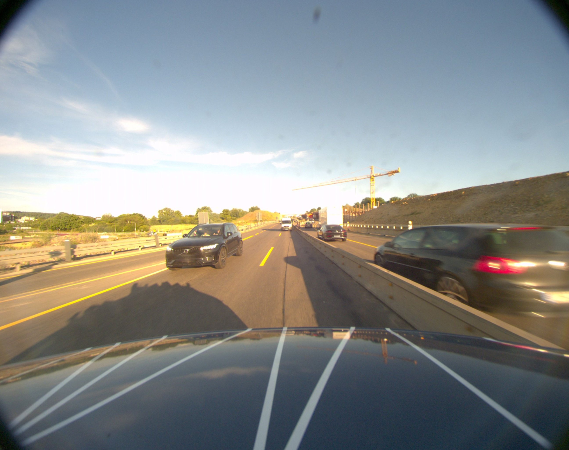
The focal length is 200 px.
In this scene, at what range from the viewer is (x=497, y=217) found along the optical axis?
16.2 meters

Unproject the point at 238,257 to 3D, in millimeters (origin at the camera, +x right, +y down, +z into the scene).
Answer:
(-2387, 1551, 10167)

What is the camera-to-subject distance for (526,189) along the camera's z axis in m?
16.9

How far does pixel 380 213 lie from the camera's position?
125 feet

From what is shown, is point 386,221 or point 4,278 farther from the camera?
point 386,221

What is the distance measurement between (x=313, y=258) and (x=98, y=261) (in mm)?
11695

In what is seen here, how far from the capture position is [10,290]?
626cm

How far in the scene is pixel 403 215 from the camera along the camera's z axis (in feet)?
96.8

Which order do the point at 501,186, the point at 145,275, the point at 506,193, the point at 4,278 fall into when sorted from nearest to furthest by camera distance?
the point at 145,275, the point at 4,278, the point at 506,193, the point at 501,186

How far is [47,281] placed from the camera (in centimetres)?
713

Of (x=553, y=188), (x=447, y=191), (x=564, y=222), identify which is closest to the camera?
(x=564, y=222)

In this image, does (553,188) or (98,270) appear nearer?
(98,270)

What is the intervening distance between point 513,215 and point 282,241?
59.6 feet

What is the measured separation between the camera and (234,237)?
9.82m

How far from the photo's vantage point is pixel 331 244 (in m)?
14.9

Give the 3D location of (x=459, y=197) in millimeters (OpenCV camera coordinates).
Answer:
(20229, -3469, 23206)

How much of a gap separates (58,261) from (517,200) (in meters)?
33.3

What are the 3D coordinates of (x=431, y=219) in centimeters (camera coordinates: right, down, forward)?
(1678, -91, 2292)

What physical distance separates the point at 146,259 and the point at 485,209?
27.2 metres

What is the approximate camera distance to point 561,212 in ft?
41.9

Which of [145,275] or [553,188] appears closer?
[145,275]

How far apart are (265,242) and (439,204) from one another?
2244 centimetres

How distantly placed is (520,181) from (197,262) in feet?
91.9
